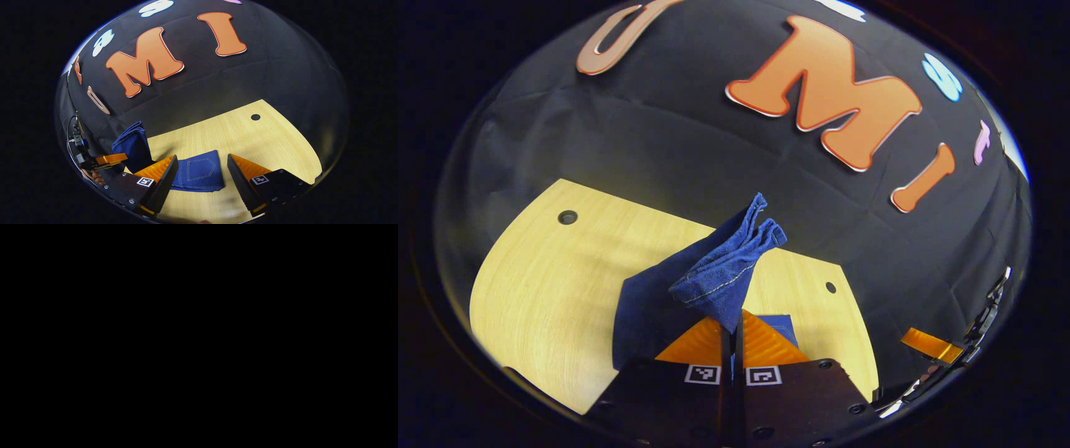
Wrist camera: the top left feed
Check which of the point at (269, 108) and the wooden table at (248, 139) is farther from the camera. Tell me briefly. The point at (269, 108) is farther.
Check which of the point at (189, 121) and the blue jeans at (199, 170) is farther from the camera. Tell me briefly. The point at (189, 121) is farther.
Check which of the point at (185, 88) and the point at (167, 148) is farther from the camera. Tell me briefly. The point at (167, 148) is farther.
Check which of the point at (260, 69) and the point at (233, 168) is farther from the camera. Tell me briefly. The point at (260, 69) is farther.
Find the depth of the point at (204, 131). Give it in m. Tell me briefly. Estimated at 0.555 m.
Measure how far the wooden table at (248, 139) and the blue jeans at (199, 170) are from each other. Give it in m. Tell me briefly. 0.255 m
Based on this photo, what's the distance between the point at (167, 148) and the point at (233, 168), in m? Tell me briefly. 0.536 m
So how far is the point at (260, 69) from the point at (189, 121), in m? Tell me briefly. Roughly 0.554 m in a straight line.
